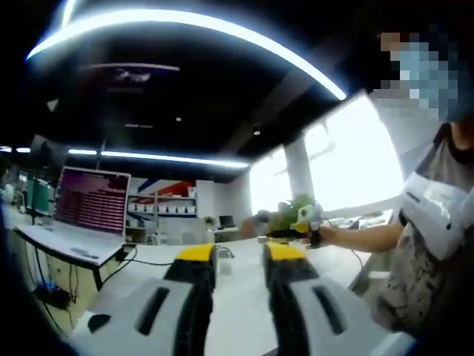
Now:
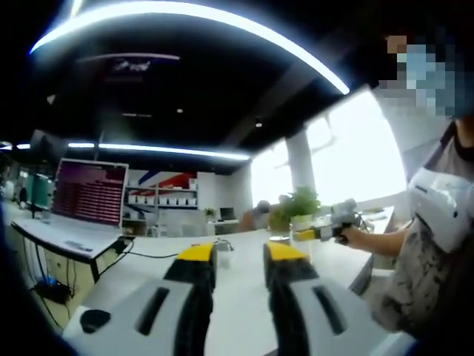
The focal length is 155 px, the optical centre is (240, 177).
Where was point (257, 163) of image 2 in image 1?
[255, 171]
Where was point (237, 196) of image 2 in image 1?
[236, 204]
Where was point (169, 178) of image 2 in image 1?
[168, 186]
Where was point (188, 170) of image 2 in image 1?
[187, 179]
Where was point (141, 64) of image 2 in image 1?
[142, 75]
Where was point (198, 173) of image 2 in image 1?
[197, 182]
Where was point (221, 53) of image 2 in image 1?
[219, 61]
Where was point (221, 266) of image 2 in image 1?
[221, 273]
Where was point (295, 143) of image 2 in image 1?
[293, 150]
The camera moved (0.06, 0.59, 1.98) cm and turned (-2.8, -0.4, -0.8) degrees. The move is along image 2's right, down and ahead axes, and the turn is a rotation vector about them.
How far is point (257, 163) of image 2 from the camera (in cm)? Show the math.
Same point in image 1: (255, 171)
Lens distortion: small
Without the rotation = (255, 171) rotated by (2.8, 0.4, 0.8) degrees = (256, 164)
Disparity in x = 256 − 257 = -1 px, too small to triangulate
Depth ≈ 473.2 cm
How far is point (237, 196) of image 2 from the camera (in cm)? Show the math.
Same point in image 1: (236, 204)
Lens distortion: small
Without the rotation = (236, 204) rotated by (2.8, 0.4, 0.8) degrees = (237, 196)
Disparity in x = 237 − 237 = 0 px, too small to triangulate
Depth ≈ 571.4 cm
